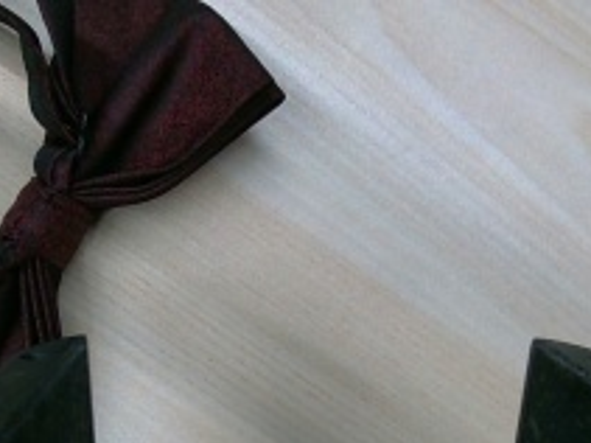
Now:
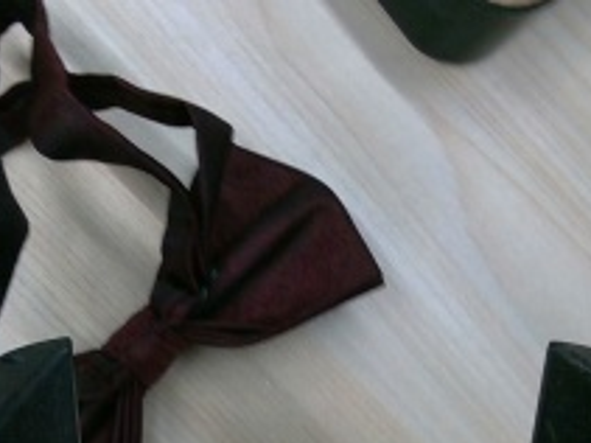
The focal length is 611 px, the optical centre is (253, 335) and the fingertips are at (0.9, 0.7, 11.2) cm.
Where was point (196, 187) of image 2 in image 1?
[45, 25]
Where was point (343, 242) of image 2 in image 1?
[226, 56]
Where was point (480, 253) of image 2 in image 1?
[402, 52]
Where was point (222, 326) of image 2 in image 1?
[114, 180]
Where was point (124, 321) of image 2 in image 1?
[14, 198]
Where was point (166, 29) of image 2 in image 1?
out of view
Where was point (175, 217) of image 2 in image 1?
[29, 64]
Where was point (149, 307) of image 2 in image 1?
[36, 176]
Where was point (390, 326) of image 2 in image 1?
[314, 153]
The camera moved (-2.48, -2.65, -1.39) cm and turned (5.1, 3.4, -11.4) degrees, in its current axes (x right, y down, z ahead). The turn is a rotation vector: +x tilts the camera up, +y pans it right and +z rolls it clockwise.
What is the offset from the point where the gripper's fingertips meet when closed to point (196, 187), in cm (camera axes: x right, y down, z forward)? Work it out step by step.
Same point in image 1: (45, 25)
Lens distortion: small
Without the rotation = (45, 25) rotated by (-5.1, -3.4, 11.4) degrees = (73, 48)
Disparity in y = 48 - 187 = -139 px
Pixels from centre = 48 - 335 = -287 px
Depth = (focal length · move down - pixels from centre · move ahead) / disparity = (611 · (-2.65) - (-287) · (-1.39)) / (-139) = (-1619.15 - 398.93) / (-139) = -2018.08 / (-139) = 14.5 cm
Right of the camera = (x - centre x) · depth / focal length = (196 - 253) · 14.5 / 611 = -1.4 cm
Down from the camera = (y - centre y) · depth / focal length = (187 - 335) · 14.5 / 611 = -3.5 cm
From the fingertips = (right, down, depth) - fingertips = (-1.4, -3.5, 14.5) - (0.9, 0.7, 11.2) = (-2.3, -4.2, 3.3) cm
Between the fingers? no
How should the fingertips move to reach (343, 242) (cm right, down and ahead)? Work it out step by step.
Same point in image 1: (226, 56)
Lens distortion: small
Without the rotation = (226, 56) rotated by (-5.1, -3.4, 11.4) degrees = (240, 115)
Disparity in y = 115 - 242 = -127 px
Pixels from centre = 115 - 335 = -220 px
Depth = (focal length · move down - pixels from centre · move ahead) / disparity = (611 · (-2.65) - (-220) · (-1.39)) / (-127) = (-1619.15 - 305.8) / (-127) = -1924.95 / (-127) = 15.2 cm
Right of the camera = (x - centre x) · depth / focal length = (343 - 253) · 15.2 / 611 = 2.2 cm
Down from the camera = (y - centre y) · depth / focal length = (242 - 335) · 15.2 / 611 = -2.3 cm
From the fingertips = (right, down, depth) - fingertips = (2.2, -2.3, 15.2) - (0.9, 0.7, 11.2) = (1.3, -3.0, 4.0) cm
Between the fingers? no
